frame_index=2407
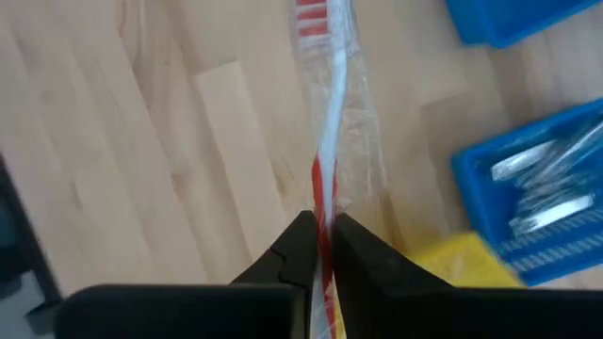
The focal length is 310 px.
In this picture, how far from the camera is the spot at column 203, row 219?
28.4 cm
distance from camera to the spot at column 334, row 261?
9.6 cm
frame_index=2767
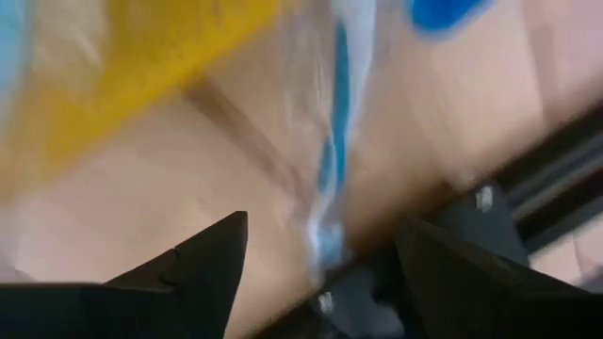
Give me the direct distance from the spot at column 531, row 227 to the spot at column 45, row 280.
29.4 cm
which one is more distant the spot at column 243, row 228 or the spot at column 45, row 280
the spot at column 45, row 280
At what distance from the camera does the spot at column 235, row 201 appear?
16.3 cm
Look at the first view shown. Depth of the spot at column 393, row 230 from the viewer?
27.8 cm
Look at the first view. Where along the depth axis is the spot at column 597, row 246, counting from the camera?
22.7 cm
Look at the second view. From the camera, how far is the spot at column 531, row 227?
20.1 cm
